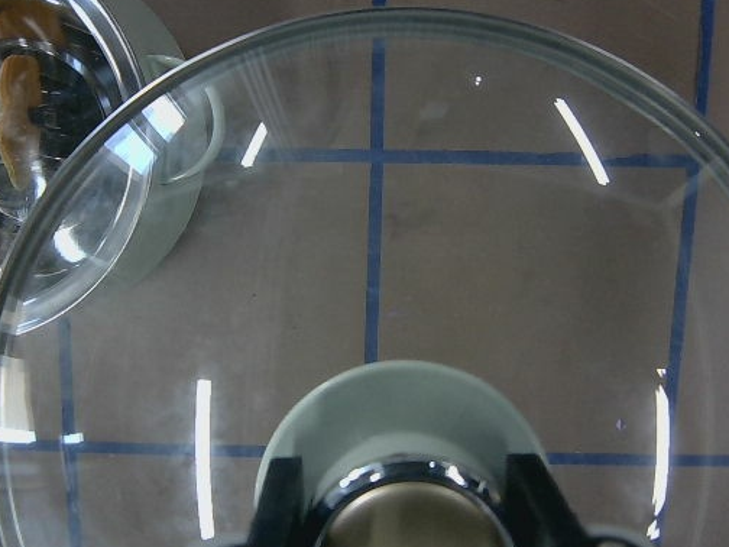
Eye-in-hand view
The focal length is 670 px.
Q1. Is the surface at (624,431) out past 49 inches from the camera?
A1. No

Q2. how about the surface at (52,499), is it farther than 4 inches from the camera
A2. Yes

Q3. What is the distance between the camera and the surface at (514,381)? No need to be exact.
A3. 20 inches

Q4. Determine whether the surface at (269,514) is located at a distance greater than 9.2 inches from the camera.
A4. No

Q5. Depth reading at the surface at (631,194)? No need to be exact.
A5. 20 inches

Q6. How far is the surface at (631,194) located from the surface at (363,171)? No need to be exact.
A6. 8 inches

